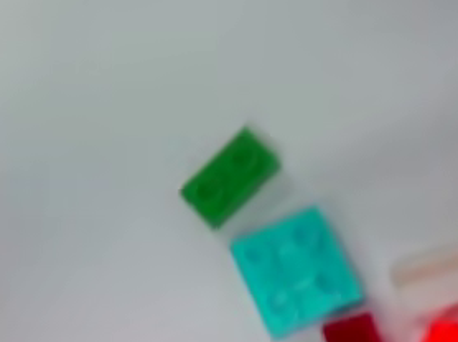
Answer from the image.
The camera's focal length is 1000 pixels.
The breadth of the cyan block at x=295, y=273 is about 3.1 centimeters.
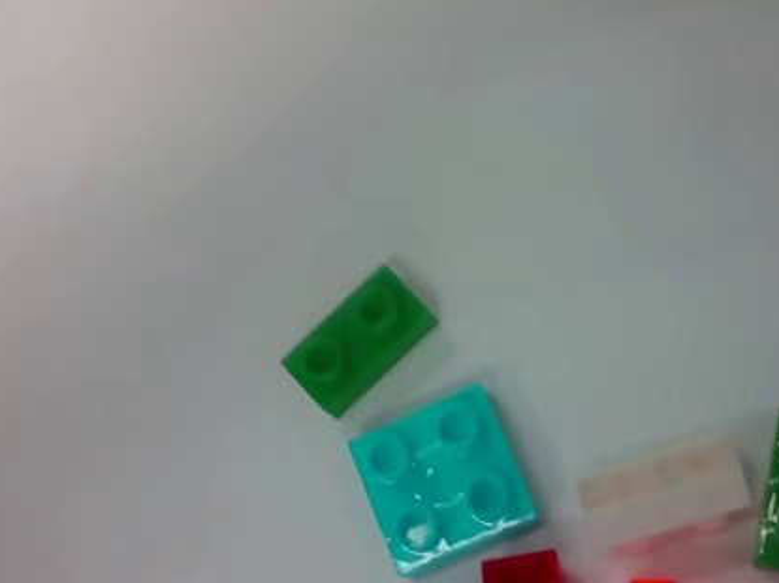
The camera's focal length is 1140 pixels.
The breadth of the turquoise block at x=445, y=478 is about 3.2 centimeters.
